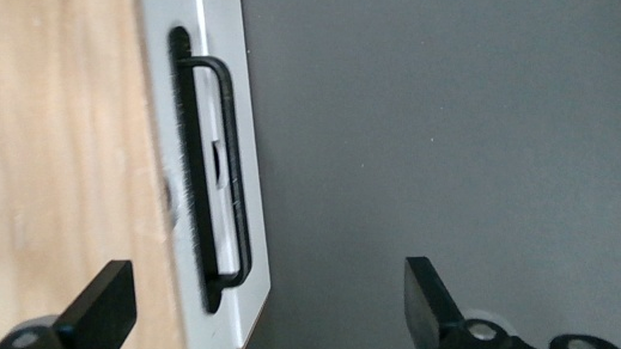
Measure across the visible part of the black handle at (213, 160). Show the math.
Actual span ≈ 16.8 cm
Edges: (199, 56), (232, 287)
Span in pixels = √((232 - 199)² + (287 - 56)²) = 233 px
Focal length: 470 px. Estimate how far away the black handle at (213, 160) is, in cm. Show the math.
Distance from the camera = focal length × actual span / span in pixels = 470 × 16.8 / 233 = 33.9 cm
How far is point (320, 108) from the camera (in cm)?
46.0
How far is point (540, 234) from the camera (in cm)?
44.3
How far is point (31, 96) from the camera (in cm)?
27.3
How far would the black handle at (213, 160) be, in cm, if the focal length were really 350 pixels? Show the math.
Distance from the camera = focal length × actual span / span in pixels = 350 × 16.8 / 233 = 25.2 cm
